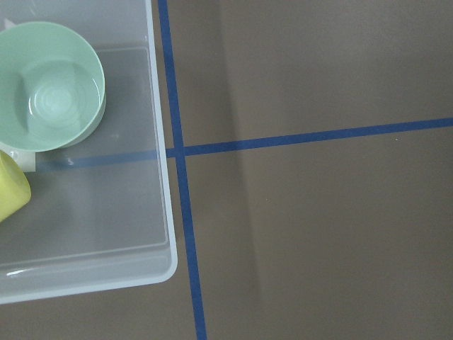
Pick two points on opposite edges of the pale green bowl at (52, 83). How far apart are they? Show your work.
Physical size ≈ 12.0 cm
Edge pixels: (52, 23), (52, 149)
Size in the image = 149 − 23 = 126 px
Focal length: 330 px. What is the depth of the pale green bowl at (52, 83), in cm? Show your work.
Distance from the camera = focal length × physical size / size in the image = 330 × 12.0 / 126 = 31.4 cm
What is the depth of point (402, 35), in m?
0.385
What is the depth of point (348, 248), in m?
0.353
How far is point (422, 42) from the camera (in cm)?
38.6
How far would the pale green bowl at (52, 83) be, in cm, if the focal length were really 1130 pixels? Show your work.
Distance from the camera = focal length × physical size / size in the image = 1130 × 12.0 / 126 = 107.6 cm
